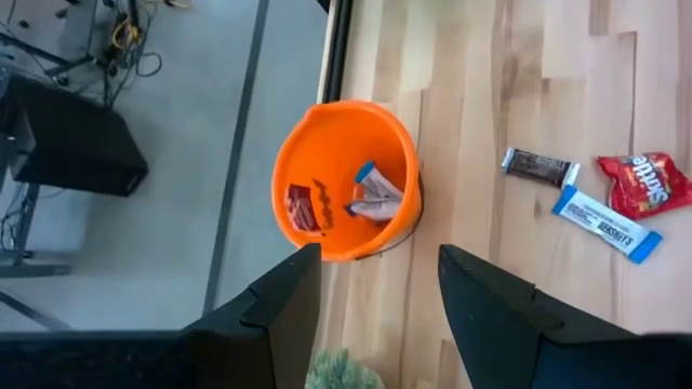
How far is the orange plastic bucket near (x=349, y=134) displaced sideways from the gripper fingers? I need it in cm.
1.1 cm left
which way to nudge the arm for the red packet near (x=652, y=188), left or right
Right
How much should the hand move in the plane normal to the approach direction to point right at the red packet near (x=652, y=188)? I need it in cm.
27.6 cm right and 4.8 cm down
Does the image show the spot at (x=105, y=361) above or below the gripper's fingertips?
Below
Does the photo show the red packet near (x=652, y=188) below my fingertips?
No
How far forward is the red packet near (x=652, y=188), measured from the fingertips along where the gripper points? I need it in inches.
8.5 in
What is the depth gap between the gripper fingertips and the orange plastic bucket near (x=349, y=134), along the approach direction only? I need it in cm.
32.0 cm
